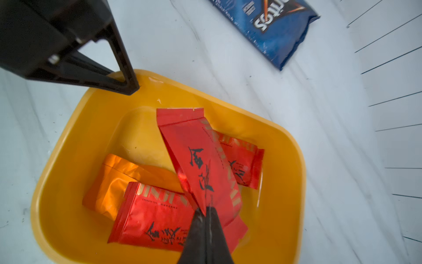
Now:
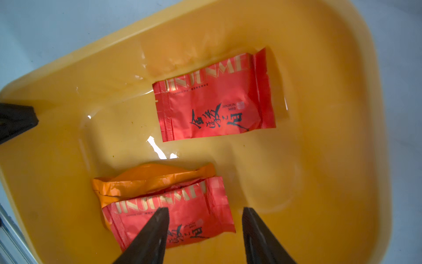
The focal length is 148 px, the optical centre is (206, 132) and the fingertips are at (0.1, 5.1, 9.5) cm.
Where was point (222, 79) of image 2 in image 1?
[241, 149]
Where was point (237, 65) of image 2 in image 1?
[251, 148]
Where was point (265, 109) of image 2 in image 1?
[254, 177]
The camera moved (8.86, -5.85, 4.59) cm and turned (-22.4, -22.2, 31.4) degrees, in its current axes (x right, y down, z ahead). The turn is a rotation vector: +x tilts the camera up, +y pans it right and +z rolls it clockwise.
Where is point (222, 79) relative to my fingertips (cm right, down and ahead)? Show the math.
Same point in image 1: (241, 149)
Lens distortion: small
Corrected for the turn = (241, 149) rotated by (22.4, 22.2, -31.4) degrees = (301, 44)
Shift in x = 301 - 222 = 79 px
Pixels from centre = 301 - 206 = 95 px
Depth = (focal length * move right - pixels from centre * move ahead) / shift = (148 * 8.86 - 95 * 4.59) / 79 = (1311.28 - 436.05) / 79 = 875.23 / 79 = 11.1 cm
Right of the camera ≈ 1.2 cm
Down from the camera ≈ -3.7 cm
From the fingertips = (right, down, depth) - fingertips = (1.2, -3.7, 11.1) - (0.1, 5.1, 9.5) = (1.1, -8.8, 1.6) cm
Between the fingers? no
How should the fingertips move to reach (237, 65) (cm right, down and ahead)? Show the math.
Same point in image 1: (251, 148)
Lens distortion: small
Corrected for the turn = (251, 148) rotated by (22.4, 22.2, -31.4) degrees = (315, 33)
Shift in x = 315 - 237 = 78 px
Pixels from centre = 315 - 206 = 109 px
Depth = (focal length * move right - pixels from centre * move ahead) / shift = (148 * 8.86 - 109 * 4.59) / 78 = (1311.28 - 500.31) / 78 = 810.97 / 78 = 10.4 cm
Right of the camera ≈ 2.2 cm
Down from the camera ≈ -4.4 cm
From the fingertips = (right, down, depth) - fingertips = (2.2, -4.4, 10.4) - (0.1, 5.1, 9.5) = (2.1, -9.5, 0.9) cm
Between the fingers? no
